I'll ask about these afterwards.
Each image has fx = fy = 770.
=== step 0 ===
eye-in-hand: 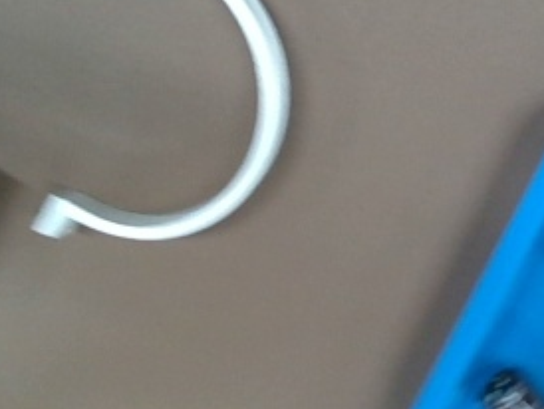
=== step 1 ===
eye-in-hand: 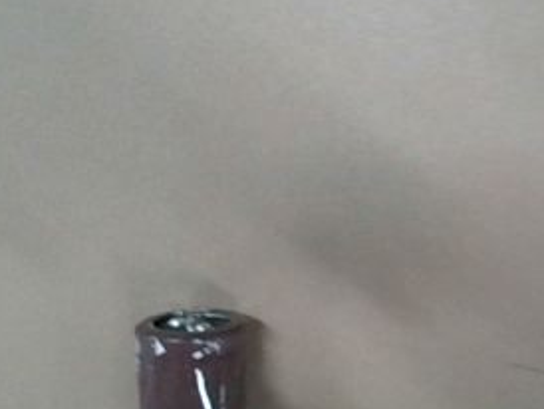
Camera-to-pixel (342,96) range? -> 209 mm
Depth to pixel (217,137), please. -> 220 mm
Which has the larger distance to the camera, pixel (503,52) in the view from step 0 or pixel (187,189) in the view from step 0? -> pixel (187,189) in the view from step 0
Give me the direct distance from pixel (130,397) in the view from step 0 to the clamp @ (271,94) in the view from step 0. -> 225 mm
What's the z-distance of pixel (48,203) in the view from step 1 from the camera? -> 237 mm
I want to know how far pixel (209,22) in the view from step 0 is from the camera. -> 410 mm
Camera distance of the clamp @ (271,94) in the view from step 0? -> 388 mm
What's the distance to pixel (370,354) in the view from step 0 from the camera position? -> 447 mm
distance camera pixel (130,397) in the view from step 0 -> 498 mm
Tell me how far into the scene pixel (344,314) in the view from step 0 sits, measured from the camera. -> 443 mm
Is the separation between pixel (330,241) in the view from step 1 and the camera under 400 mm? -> yes
